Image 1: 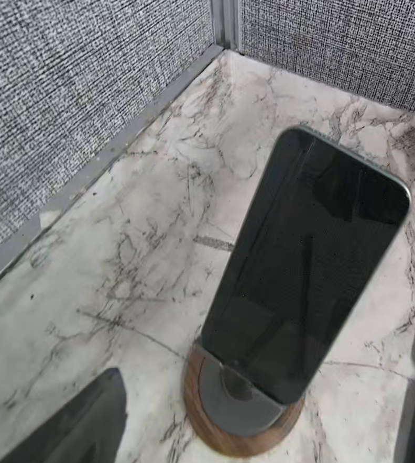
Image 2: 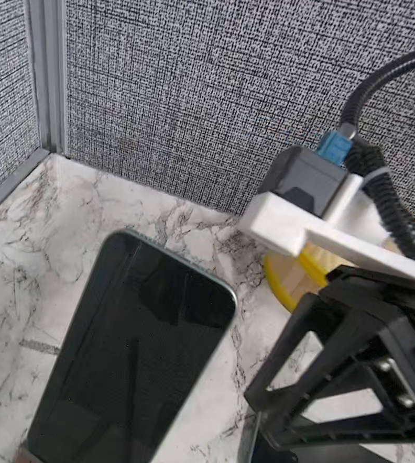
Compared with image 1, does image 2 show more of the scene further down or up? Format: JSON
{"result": "up"}
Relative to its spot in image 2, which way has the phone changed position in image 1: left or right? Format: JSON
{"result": "right"}
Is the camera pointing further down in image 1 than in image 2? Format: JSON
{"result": "yes"}
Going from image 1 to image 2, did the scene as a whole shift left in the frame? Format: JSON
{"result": "yes"}
